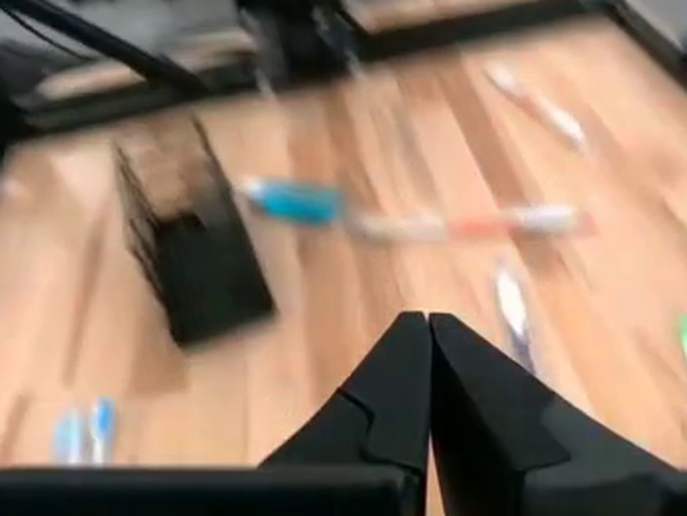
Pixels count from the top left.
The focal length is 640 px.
The z-distance from the camera to the surface at <10, 150> is 748mm.
The z-distance from the camera to the surface at <107, 495> is 36mm.
Going straight from the surface at <599, 195> to the surface at <10, 150> covers 646mm.
The z-distance from the camera to the surface at <148, 152> is 675mm.
